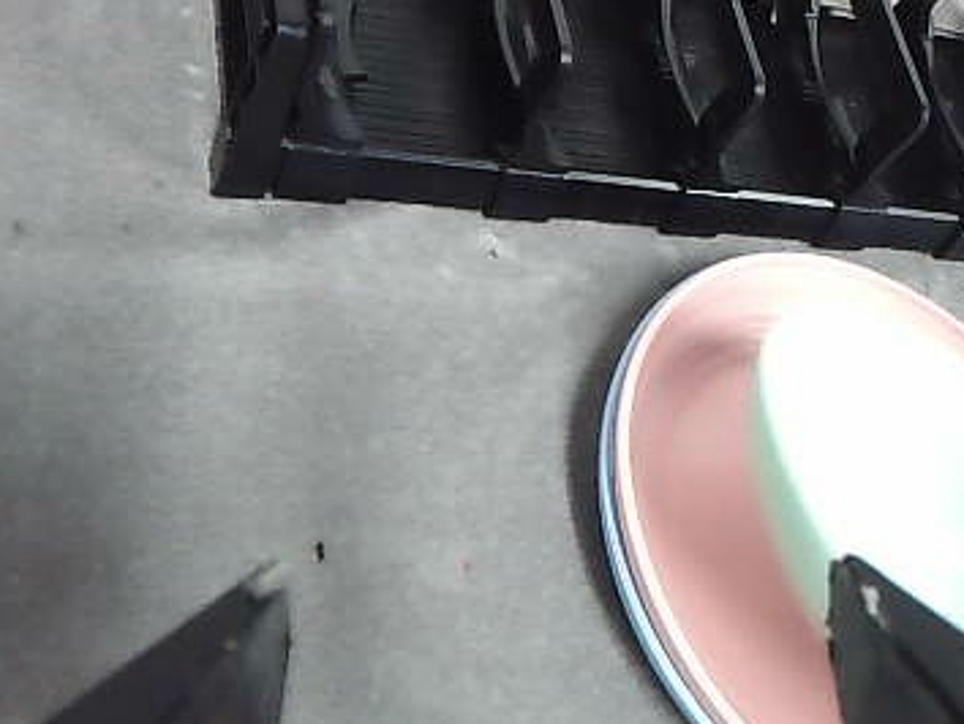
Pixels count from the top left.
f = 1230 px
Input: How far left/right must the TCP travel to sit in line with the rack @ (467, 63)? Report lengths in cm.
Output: My estimate is 3.5 cm left.
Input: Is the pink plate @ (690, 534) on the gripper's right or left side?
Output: Easy: right.
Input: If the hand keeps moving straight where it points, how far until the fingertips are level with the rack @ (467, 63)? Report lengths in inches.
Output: 13.2 in more.
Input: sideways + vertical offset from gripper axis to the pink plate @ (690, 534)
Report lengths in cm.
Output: You'd move 4.0 cm right and 13.5 cm down.
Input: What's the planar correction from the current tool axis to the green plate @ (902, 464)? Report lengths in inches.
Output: Shift 4.8 in right and 5.5 in down.
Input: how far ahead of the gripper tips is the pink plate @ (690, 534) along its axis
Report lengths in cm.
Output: Close to 23.7 cm.
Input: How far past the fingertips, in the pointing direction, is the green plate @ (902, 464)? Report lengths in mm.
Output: 291 mm in the pointing direction.
